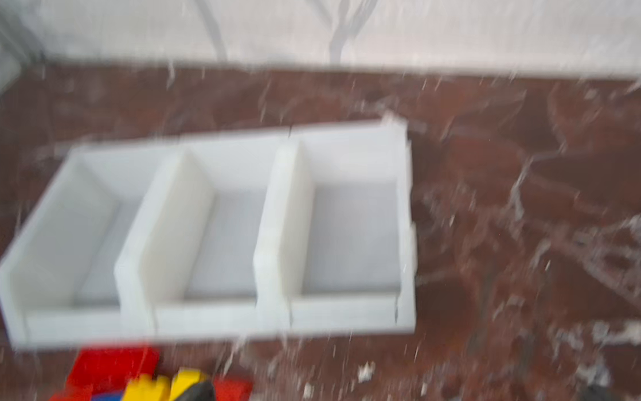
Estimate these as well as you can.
Q: Which one is more distant from the lens: pixel (612, 38) or pixel (82, 133)?
A: pixel (82, 133)
Q: How far is pixel (612, 38) to pixel (168, 297)? A rough figure will do.
A: It comes to 61 centimeters.
Q: What depth does the camera see pixel (72, 352) at? A rough figure will do.
A: I'd say 42 centimeters.
